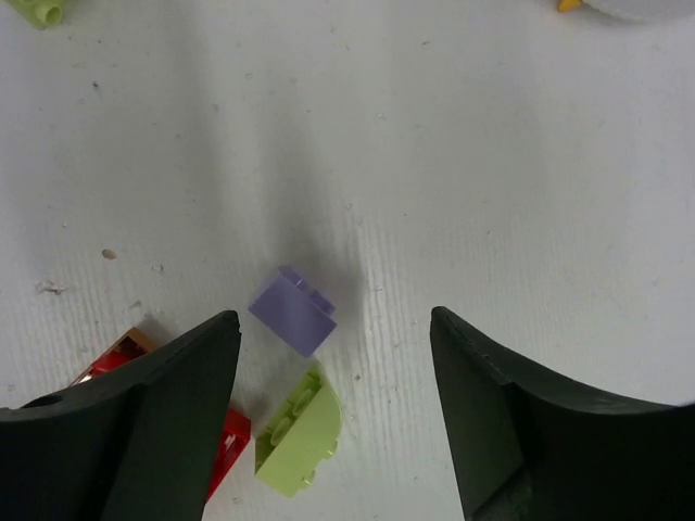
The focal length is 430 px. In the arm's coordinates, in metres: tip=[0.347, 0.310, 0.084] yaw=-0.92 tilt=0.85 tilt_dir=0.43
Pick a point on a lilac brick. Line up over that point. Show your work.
Lilac brick: at (293, 312)
Going straight down, the gripper lands at: (322, 308)
Offset right in the picture ≈ -0.012 m
Offset up in the picture ≈ -0.001 m
Picture right, in the arm's axes = (cos(yaw), sin(yaw)) = (cos(-0.92), sin(-0.92)) = (0.606, -0.796)
Picture up, in the arm's axes = (-sin(yaw), cos(yaw)) = (0.796, 0.606)
Move = offset right * picture right + offset up * picture up = -0.012 * (0.606, -0.796) + (-0.001) * (0.796, 0.606) = (-0.008, 0.009) m
Goal = tip + move = (0.347, 0.310) + (-0.008, 0.009) = (0.339, 0.319) m
Length of the move = sqrt((-0.008)^2 + 0.009^2) = 0.012 m
Lined up to begin with (within 0.02 m)? 0.012 < 0.02, so yes
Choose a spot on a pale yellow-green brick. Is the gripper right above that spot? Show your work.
Pale yellow-green brick: at (299, 428)
Going straight down, the gripper lands at: (322, 308)
Offset right in the picture ≈ -0.010 m
Offset up in the picture ≈ -0.050 m
Picture right, in the arm's axes = (cos(yaw), sin(yaw)) = (cos(-0.92), sin(-0.92)) = (0.606, -0.796)
Picture up, in the arm's axes = (-sin(yaw), cos(yaw)) = (0.796, 0.606)
Move = offset right * picture right + offset up * picture up = -0.010 * (0.606, -0.796) + (-0.050) * (0.796, 0.606) = (-0.046, -0.022) m
Goal = tip + move = (0.347, 0.310) + (-0.046, -0.022) = (0.301, 0.288) m
Length of the move = sqrt((-0.046)^2 + (-0.022)^2) = 0.051 m
Lined up (within 0.02 m)? 0.051 >= 0.02, so no
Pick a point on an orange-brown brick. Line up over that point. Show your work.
Orange-brown brick: at (128, 343)
Going straight down, the gripper lands at: (322, 308)
Offset right in the picture ≈ -0.079 m
Offset up in the picture ≈ -0.014 m
Picture right, in the arm's axes = (cos(yaw), sin(yaw)) = (cos(-0.92), sin(-0.92)) = (0.606, -0.796)
Picture up, in the arm's axes = (-sin(yaw), cos(yaw)) = (0.796, 0.606)
Move = offset right * picture right + offset up * picture up = -0.079 * (0.606, -0.796) + (-0.014) * (0.796, 0.606) = (-0.059, 0.054) m
Goal = tip + move = (0.347, 0.310) + (-0.059, 0.054) = (0.288, 0.364) m
Length of the move = sqrt((-0.059)^2 + 0.054^2) = 0.080 m
Lined up to begin with (within 0.02 m)? 0.080 >= 0.02, so no
